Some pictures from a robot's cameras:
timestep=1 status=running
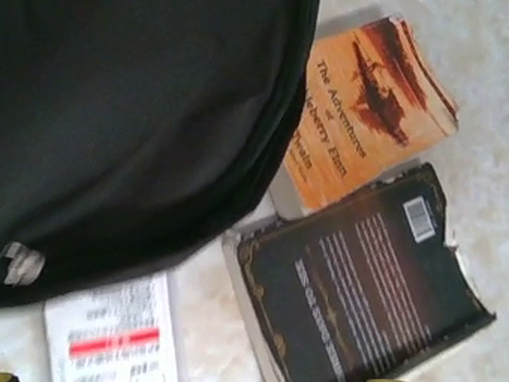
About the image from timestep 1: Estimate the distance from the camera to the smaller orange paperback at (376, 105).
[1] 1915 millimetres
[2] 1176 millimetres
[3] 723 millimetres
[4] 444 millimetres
[4]
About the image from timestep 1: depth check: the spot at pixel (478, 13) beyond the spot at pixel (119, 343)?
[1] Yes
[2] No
[1]
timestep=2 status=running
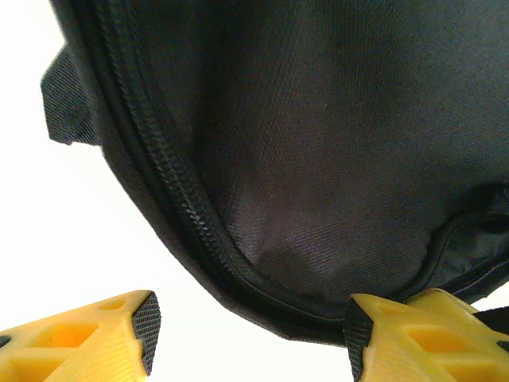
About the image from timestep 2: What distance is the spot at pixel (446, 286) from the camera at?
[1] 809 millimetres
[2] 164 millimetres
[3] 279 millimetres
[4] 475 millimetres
[2]
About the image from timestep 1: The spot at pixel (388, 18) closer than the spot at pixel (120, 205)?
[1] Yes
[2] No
[2]
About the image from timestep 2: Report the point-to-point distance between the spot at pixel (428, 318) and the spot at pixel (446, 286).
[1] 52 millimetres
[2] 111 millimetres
[2]
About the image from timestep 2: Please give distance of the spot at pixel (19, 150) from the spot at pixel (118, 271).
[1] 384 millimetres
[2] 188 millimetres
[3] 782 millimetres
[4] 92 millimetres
[4]
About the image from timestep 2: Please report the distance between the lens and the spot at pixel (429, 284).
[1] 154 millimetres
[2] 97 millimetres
[1]
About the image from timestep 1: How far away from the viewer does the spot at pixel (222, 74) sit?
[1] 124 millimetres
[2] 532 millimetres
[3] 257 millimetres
[3]
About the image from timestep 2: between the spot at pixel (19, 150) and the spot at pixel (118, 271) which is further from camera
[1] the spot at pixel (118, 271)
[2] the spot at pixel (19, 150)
[1]
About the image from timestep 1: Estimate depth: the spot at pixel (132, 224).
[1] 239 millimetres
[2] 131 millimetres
[1]
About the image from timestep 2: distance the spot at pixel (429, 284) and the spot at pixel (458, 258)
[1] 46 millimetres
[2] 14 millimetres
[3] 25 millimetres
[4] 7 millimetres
[3]
